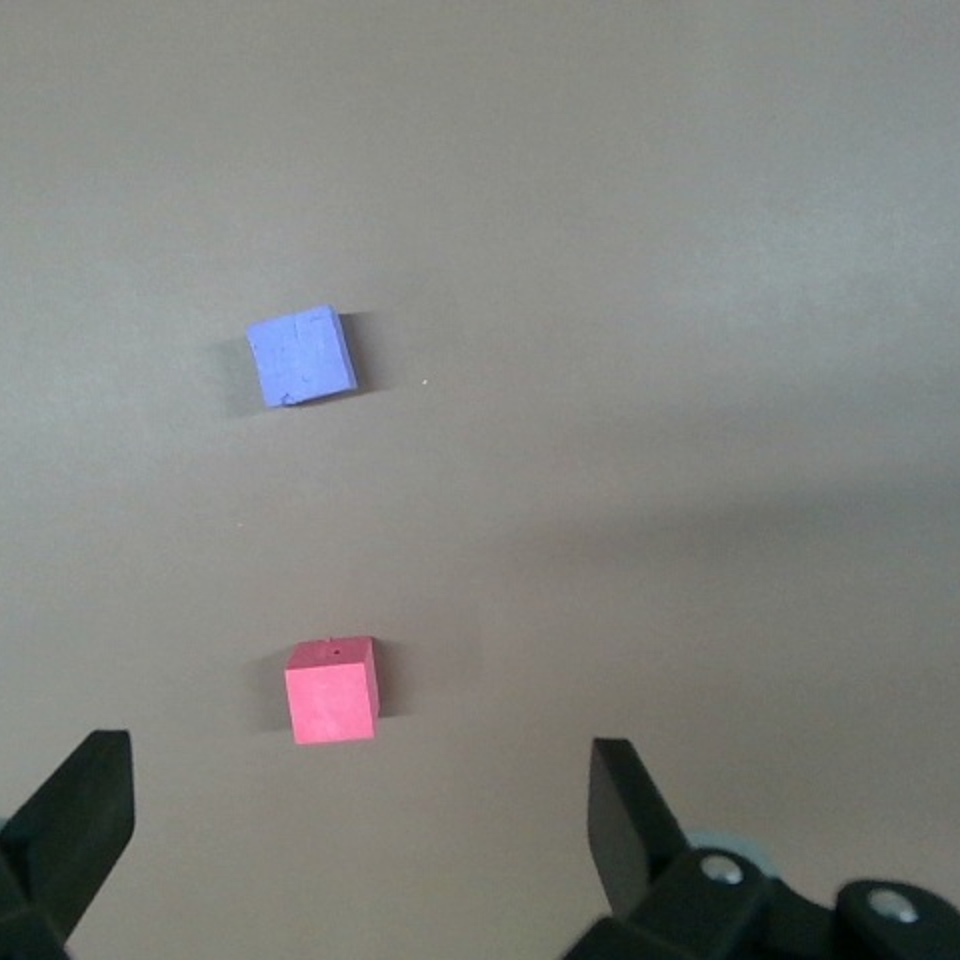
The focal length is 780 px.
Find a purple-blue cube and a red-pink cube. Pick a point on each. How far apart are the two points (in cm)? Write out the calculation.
Purple-blue cube: pixel (305, 359), depth ≈ 54.5 cm
Red-pink cube: pixel (335, 695), depth ≈ 57.6 cm
Difference in the image plane ≈ 24.5 cm
Depth difference = 57.6 - 54.5 = 3.1 cm
Distance = √(difference in the image plane² + depth difference²) = √(24.5² + 3.1²) = 24.7 cm
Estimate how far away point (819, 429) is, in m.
0.596
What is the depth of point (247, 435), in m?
0.606
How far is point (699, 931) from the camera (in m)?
0.093
